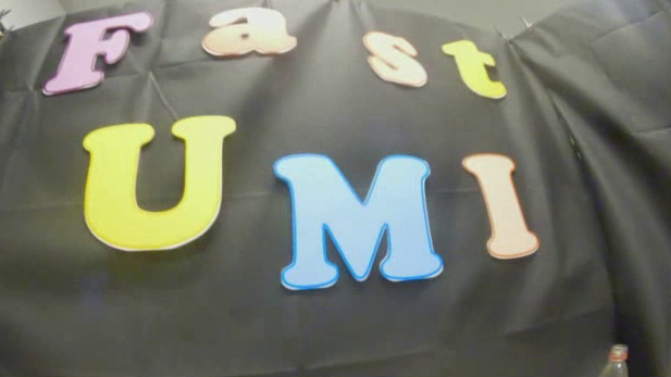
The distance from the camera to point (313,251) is 69.4cm.
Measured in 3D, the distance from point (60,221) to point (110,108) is 36.3cm.
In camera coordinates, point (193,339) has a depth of 56.6cm.
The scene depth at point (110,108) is 74.4cm.
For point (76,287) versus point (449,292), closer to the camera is point (76,287).
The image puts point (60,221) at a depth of 57.5cm.
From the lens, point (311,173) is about 76.9cm away.
